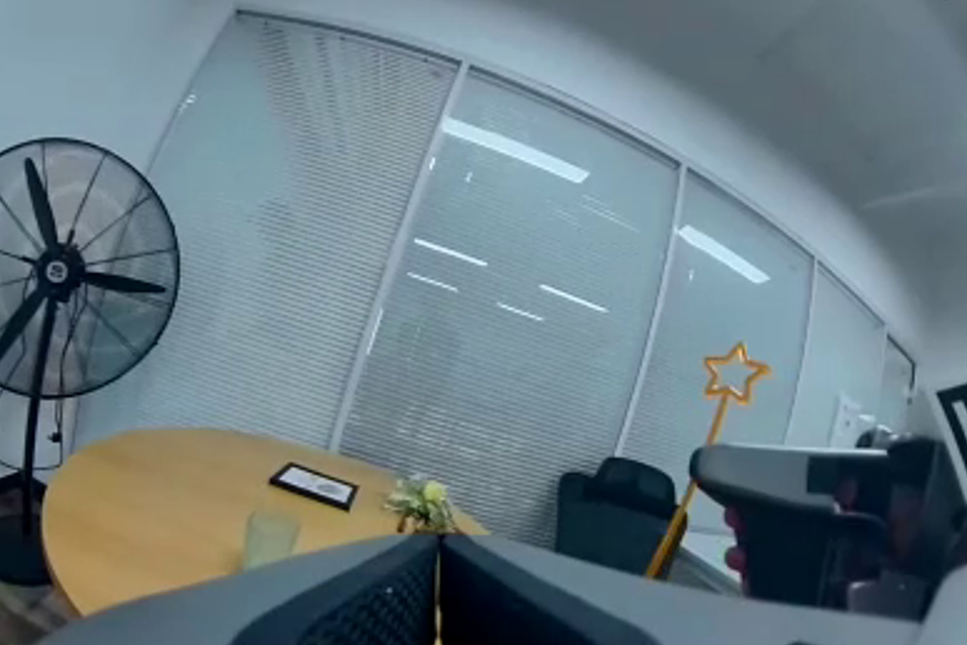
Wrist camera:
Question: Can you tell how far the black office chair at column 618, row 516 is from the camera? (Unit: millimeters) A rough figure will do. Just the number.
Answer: 1252

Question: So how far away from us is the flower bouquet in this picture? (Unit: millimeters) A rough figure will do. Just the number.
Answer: 919

